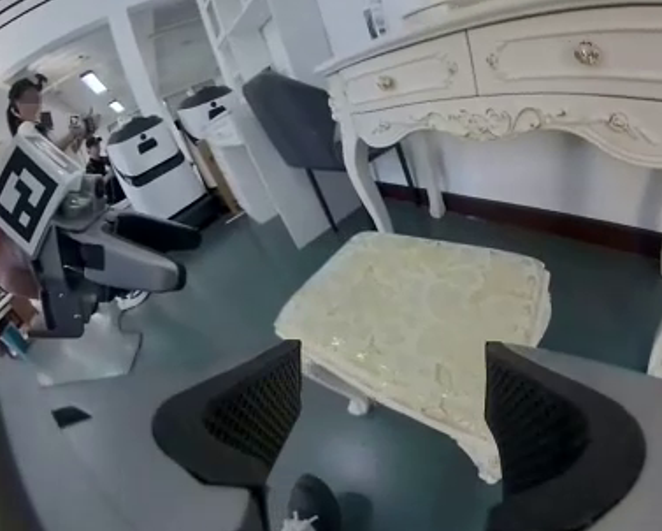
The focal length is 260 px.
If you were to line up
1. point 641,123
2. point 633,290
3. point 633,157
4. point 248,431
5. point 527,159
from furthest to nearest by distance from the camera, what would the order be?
point 527,159 > point 633,290 > point 633,157 > point 641,123 > point 248,431

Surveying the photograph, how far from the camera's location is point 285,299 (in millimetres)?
1148

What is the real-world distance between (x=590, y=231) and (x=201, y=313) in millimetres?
1703

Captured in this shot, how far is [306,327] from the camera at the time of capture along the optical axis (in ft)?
1.273

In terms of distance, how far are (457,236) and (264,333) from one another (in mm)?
849

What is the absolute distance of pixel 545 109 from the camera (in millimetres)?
280

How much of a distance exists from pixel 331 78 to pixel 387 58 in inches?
9.54

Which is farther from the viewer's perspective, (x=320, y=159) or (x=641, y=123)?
(x=320, y=159)

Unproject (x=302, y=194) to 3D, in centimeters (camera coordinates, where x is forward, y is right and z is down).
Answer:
(129.0, -14.4, -34.1)

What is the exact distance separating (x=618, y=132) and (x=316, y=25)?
4.502ft

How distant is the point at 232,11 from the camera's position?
123.9cm

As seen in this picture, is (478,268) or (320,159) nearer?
(478,268)

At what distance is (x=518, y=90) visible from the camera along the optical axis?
0.979ft

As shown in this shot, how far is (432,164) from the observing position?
1.002 metres

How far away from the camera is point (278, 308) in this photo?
1126 millimetres

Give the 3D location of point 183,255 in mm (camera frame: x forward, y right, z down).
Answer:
(2032, -1135, -47)

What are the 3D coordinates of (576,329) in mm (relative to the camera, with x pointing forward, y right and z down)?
(522, 632, 204)

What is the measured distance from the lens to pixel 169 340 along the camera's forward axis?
1.288 m

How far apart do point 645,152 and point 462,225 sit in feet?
2.767

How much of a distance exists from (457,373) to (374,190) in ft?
2.357

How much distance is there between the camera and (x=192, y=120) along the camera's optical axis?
193.1cm

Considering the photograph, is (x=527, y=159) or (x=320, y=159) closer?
(x=527, y=159)

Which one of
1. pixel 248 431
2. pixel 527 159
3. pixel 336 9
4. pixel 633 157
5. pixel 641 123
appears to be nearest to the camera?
pixel 248 431
